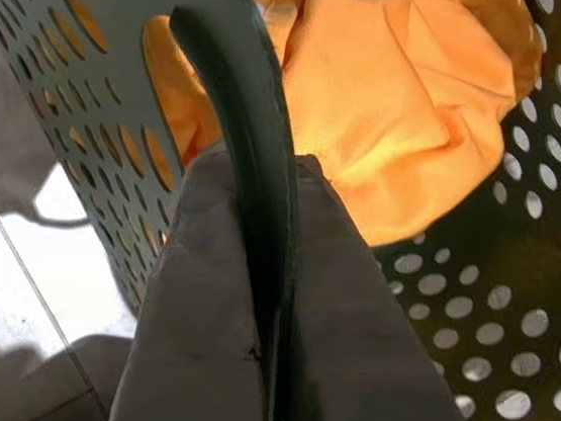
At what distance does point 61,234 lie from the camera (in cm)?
48.6

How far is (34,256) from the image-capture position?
47.9 centimetres

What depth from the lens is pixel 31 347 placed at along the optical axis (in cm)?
48.4

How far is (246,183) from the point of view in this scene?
0.349 ft

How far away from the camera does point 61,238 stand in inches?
19.15

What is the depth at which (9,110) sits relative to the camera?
0.460 metres

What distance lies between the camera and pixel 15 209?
46.9 centimetres

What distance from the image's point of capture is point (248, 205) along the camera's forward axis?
10.7 centimetres
